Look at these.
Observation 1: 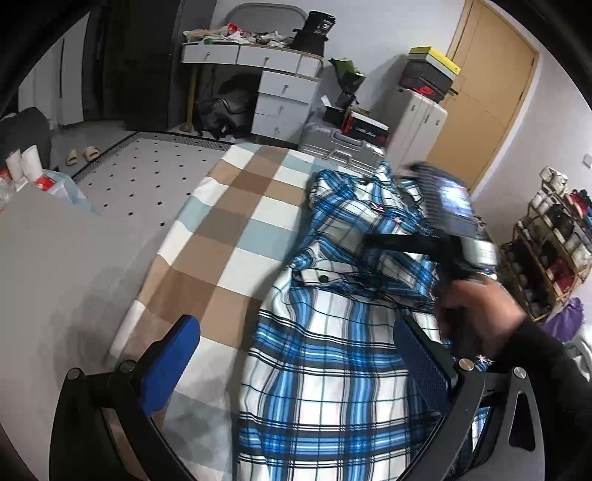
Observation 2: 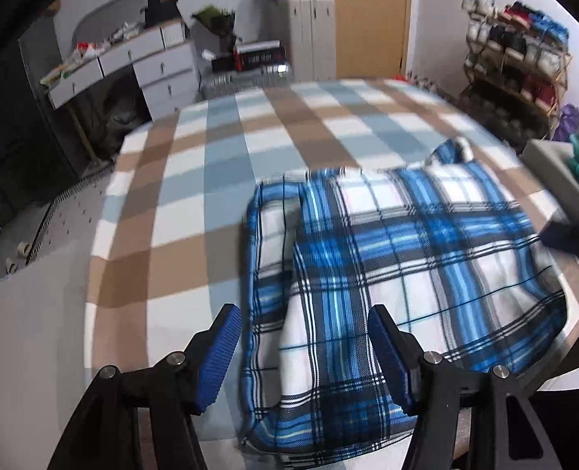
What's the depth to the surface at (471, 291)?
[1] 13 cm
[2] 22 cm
[1]
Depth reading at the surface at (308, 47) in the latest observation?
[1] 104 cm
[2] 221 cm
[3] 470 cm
[1]
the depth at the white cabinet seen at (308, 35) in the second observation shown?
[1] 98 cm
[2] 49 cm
[1]
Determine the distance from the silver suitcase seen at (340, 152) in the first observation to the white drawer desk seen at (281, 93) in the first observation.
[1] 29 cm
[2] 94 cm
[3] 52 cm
[3]
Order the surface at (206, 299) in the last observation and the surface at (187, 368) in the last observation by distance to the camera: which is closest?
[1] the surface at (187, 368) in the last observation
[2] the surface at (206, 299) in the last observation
[1]
